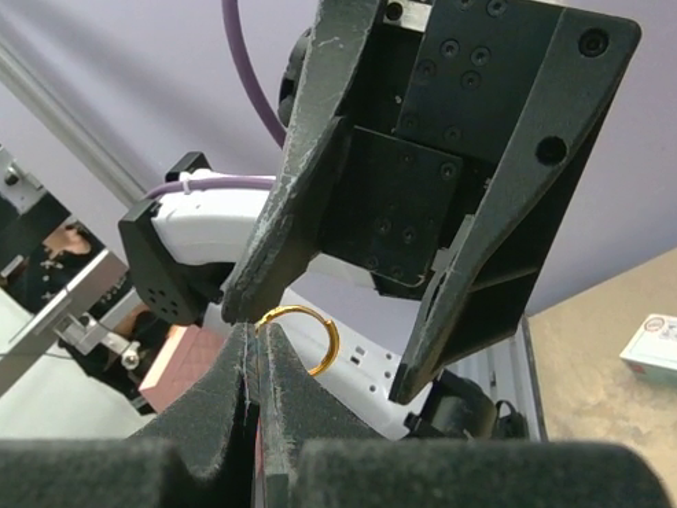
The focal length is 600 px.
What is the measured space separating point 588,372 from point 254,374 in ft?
1.98

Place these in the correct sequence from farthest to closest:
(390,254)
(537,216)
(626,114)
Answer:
(626,114) > (390,254) > (537,216)

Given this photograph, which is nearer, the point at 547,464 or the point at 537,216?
the point at 547,464

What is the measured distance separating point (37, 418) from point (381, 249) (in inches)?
108.83

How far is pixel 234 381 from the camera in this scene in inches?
3.89

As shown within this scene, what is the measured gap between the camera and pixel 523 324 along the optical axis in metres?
0.77

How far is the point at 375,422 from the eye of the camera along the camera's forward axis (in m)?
0.50

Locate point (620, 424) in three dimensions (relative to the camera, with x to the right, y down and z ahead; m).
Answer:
(0.250, 0.154, 0.564)

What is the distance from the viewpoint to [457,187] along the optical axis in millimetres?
203

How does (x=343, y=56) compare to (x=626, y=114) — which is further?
(x=626, y=114)

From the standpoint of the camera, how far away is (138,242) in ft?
1.47

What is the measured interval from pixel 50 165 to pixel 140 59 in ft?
1.07

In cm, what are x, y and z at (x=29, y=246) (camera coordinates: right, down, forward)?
(-62.0, -1.6, 112.9)

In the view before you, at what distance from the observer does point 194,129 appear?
0.74 m

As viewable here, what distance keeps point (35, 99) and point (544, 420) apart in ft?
2.31

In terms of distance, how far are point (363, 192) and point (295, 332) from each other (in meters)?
0.30

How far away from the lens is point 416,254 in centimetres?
21.4

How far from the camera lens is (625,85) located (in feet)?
2.10

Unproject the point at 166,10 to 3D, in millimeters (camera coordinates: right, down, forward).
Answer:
(-198, -280, 670)

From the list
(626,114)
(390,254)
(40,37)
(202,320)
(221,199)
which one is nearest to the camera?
(390,254)

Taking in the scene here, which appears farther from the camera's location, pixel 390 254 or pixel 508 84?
pixel 390 254

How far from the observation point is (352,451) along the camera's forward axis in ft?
0.11

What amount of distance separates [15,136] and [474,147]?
0.94m
